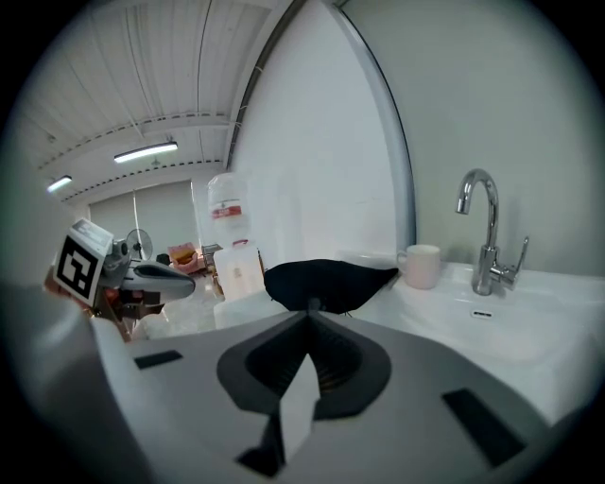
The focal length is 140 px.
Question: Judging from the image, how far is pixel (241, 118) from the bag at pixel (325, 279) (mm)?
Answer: approx 2721 millimetres

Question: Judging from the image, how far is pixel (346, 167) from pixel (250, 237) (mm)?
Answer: approx 742 millimetres

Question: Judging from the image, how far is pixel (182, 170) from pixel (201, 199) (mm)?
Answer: approx 972 millimetres

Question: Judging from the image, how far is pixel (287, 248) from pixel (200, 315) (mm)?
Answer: approx 1512 millimetres

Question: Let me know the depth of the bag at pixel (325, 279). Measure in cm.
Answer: 33.2 centimetres, roughly.

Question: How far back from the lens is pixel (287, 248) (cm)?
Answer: Approximately 103.6 centimetres.

